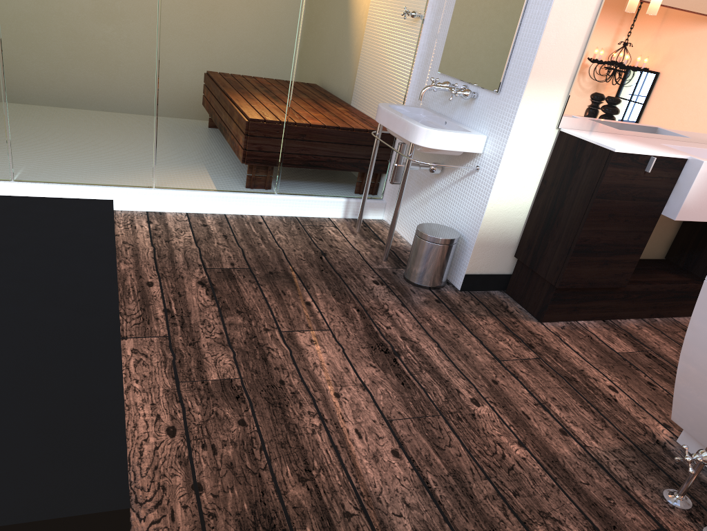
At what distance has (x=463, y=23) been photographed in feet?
9.99

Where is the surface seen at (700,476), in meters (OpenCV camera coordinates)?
(1.16, 0.63, 2.05)

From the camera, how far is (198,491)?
1.64 metres

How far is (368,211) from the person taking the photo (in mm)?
3849

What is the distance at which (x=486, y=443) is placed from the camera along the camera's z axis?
2.02 m

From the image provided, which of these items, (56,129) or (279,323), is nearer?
(279,323)

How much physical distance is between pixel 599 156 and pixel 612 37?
1.76 feet

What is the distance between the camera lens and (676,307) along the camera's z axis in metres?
3.20

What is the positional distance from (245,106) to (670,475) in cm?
261

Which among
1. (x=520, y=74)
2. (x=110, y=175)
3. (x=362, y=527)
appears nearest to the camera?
(x=362, y=527)

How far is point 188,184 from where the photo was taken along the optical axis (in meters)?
3.40

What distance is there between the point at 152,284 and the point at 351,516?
56.6 inches

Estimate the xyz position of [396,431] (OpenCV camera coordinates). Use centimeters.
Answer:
(14, 46, 200)

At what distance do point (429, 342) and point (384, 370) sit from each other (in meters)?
0.33

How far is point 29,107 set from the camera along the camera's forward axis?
2.95 m

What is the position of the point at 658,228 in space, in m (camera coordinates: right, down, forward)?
(1.66, -0.34, 3.34)

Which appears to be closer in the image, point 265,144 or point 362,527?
point 362,527

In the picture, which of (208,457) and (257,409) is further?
(257,409)

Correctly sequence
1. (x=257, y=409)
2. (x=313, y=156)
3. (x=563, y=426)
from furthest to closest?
(x=313, y=156)
(x=563, y=426)
(x=257, y=409)

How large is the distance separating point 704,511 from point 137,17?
3.08 m

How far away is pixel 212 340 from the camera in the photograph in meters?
2.30

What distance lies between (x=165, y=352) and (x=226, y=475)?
64 cm

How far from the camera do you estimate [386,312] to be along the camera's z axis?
275 centimetres
